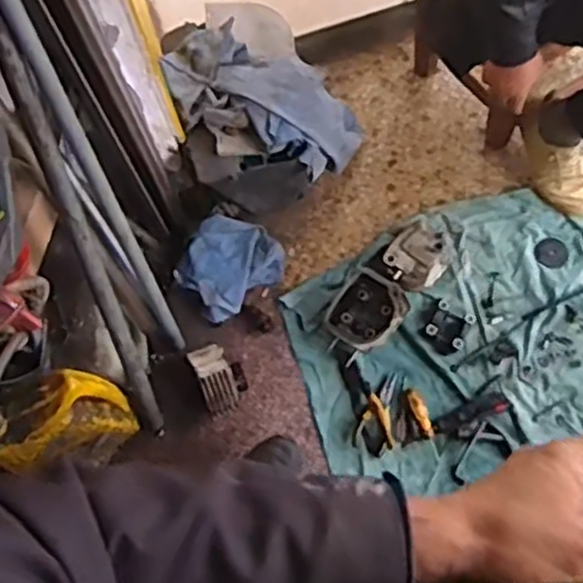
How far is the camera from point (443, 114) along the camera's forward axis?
5.543ft

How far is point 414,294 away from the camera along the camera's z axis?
151.6 cm

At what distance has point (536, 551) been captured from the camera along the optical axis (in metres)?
0.374

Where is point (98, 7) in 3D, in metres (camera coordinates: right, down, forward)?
(-0.278, -0.411, 1.062)

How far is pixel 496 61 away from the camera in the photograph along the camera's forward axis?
1.284 m

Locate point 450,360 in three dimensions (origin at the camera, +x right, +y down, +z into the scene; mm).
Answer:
(304, 130, 1480)

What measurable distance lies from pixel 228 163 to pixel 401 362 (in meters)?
0.508

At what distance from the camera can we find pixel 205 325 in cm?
153.3

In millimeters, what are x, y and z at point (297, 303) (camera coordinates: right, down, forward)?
(11, 23, 1526)

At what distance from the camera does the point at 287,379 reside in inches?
59.49

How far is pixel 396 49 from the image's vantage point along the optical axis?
5.810ft

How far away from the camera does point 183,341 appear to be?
147.6cm

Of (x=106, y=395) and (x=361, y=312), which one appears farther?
(x=361, y=312)

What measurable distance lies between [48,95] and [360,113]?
870mm

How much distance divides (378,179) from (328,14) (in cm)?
39.6

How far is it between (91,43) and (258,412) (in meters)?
0.767

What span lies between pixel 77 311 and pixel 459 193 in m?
0.823

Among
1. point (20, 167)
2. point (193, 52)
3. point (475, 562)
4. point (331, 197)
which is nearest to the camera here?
point (475, 562)

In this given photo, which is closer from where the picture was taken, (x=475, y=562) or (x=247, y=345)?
(x=475, y=562)

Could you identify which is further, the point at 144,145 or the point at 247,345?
the point at 247,345

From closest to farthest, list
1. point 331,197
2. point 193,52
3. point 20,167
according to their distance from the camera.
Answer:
point 20,167 → point 193,52 → point 331,197

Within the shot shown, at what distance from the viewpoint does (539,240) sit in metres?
1.573

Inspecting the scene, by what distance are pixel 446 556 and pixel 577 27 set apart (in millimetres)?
1153
